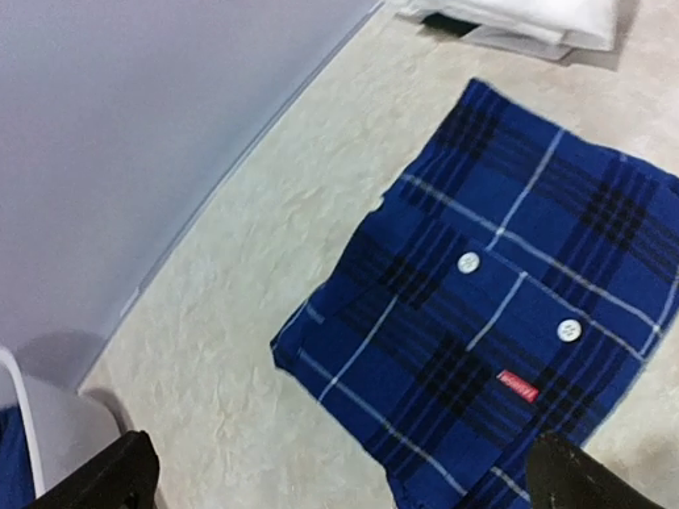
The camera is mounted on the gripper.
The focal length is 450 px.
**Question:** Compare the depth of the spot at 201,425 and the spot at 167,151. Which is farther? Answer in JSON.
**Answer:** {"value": "spot at 167,151"}

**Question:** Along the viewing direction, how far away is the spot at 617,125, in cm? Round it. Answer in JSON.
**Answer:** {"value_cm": 32}

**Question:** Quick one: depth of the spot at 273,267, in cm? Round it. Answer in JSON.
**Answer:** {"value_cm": 43}

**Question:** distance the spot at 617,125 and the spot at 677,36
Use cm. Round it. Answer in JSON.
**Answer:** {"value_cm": 14}

